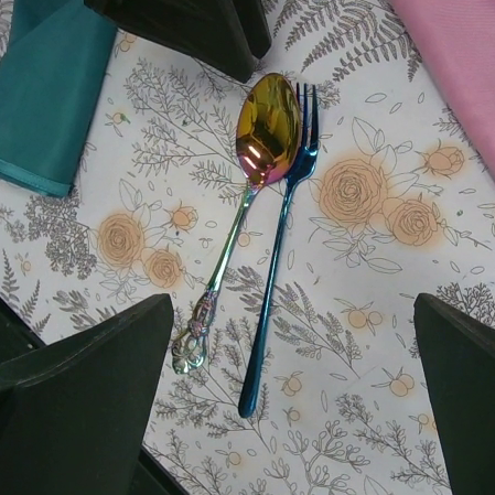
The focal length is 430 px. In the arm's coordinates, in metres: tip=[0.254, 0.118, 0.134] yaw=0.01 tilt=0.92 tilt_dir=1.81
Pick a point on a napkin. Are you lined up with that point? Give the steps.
Napkin: pixel (36, 117)
Going straight down, the gripper lands at: (351, 281)
Error right in the picture ≈ -0.221 m
Error up in the picture ≈ 0.114 m
Picture right, in the arm's axes = (cos(yaw), sin(yaw)) = (cos(0.01), sin(0.01)) = (1.000, 0.010)
Picture up, in the arm's axes = (-sin(yaw), cos(yaw)) = (-0.010, 1.000)
Move = error right * picture right + error up * picture up = -0.221 * (1.000, 0.010) + 0.114 * (-0.010, 1.000) = (-0.222, 0.112) m
Target = tip + move = (0.254, 0.118) + (-0.222, 0.112) = (0.032, 0.230) m
Distance to move = sqrt((-0.222)^2 + 0.112^2) = 0.249 m
Lined up (within 0.02 m)? 0.249 >= 0.02, so no
